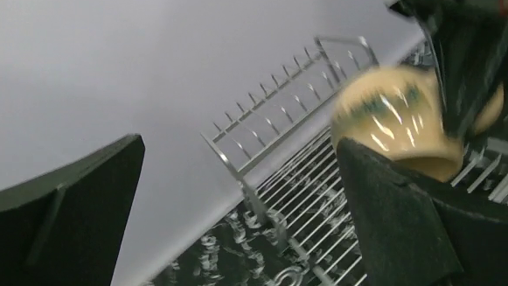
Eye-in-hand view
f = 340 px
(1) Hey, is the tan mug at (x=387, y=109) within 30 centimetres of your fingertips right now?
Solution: yes
